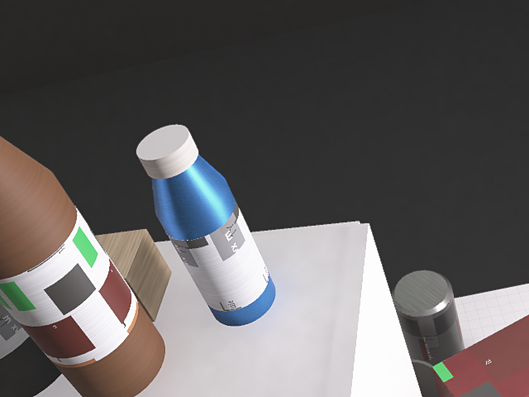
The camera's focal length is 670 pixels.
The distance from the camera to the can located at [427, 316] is twenty-eight inches.
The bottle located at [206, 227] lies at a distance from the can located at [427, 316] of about sixteen inches.
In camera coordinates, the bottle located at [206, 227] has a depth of fourteen inches.
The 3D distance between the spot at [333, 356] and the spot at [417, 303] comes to fifteen inches.
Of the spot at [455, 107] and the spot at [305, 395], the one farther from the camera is the spot at [455, 107].
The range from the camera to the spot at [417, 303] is twenty-eight inches.
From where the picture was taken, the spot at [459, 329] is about thirty inches away.
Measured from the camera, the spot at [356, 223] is eighteen inches away.
